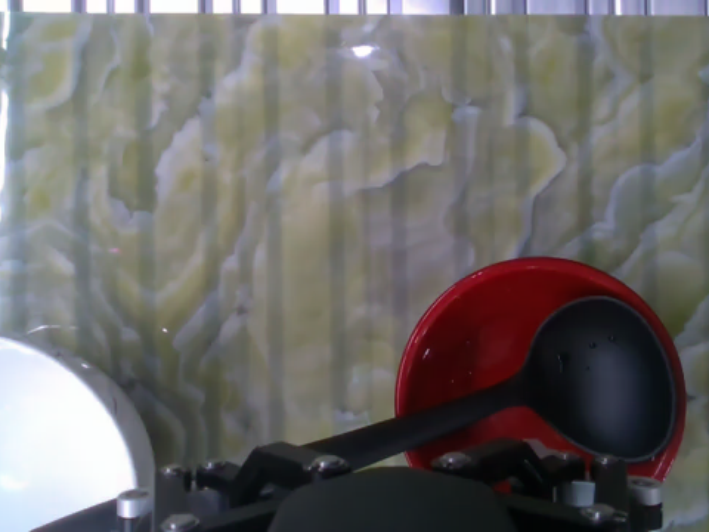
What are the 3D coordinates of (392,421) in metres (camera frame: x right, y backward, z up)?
(0.019, -0.339, -0.079)

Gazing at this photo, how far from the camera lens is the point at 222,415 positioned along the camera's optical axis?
43.0 cm

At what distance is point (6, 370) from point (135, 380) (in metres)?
0.071

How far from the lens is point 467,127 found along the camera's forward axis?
42.0 centimetres

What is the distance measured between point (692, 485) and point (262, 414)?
276 mm

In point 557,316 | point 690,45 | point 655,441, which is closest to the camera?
point 655,441

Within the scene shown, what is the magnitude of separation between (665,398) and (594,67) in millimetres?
210

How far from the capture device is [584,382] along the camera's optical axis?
36.9 cm

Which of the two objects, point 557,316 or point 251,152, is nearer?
point 557,316

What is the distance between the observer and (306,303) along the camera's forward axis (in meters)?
0.427

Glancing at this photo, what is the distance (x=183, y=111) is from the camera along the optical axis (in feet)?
1.412

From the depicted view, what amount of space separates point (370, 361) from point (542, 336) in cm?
11.0

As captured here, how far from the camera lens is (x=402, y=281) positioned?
423 millimetres

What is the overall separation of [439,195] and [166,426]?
8.87 inches

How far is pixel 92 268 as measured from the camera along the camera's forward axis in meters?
0.434

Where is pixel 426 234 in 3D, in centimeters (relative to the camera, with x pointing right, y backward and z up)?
(4.6, -42.2, 2.0)

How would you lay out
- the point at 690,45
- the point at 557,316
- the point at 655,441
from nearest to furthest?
the point at 655,441 → the point at 557,316 → the point at 690,45

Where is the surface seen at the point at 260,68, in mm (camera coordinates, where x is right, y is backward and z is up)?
(-59, -428, 125)

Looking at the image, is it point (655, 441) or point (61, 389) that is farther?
point (61, 389)

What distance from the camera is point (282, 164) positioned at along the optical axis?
1.401 ft

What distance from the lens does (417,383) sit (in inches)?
14.90

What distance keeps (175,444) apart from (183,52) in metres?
0.246

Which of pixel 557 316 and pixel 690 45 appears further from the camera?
pixel 690 45
